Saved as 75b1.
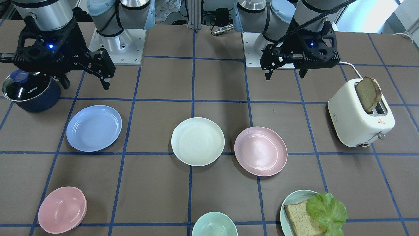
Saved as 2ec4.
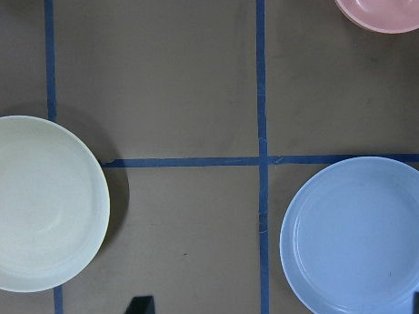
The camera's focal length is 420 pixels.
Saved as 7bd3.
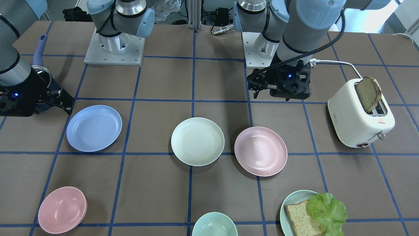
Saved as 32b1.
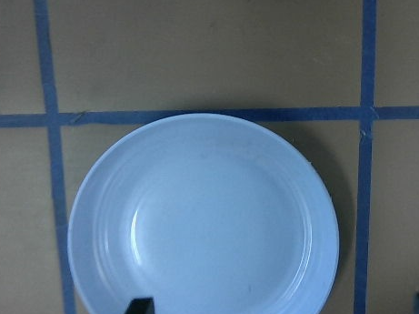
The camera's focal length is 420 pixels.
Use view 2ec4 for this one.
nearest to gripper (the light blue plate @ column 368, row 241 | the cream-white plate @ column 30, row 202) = The light blue plate
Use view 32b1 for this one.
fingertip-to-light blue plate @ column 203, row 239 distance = 17.7 centimetres
